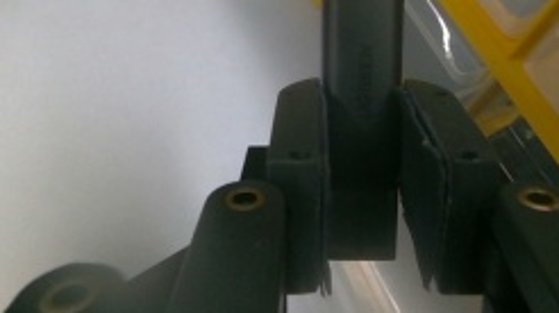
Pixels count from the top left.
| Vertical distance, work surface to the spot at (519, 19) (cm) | 13 |
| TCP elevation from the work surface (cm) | 18 |
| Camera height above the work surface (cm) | 28 |
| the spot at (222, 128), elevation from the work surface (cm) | 0 |
